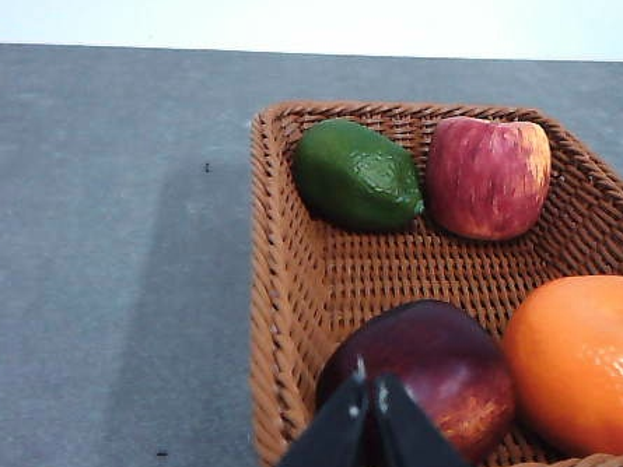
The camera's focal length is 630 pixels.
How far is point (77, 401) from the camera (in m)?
0.268
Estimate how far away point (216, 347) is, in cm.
30.2
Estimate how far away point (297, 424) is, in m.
0.181
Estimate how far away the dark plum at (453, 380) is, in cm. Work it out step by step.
Actual size ≈ 6.2 cm
Edges: (343, 342), (516, 403)
Size in the image = √((516 - 343)² + (403 - 342)²) = 183 px
Depth = focal length × actual size / size in the image = 630 × 6.2 / 183 = 21.3 cm
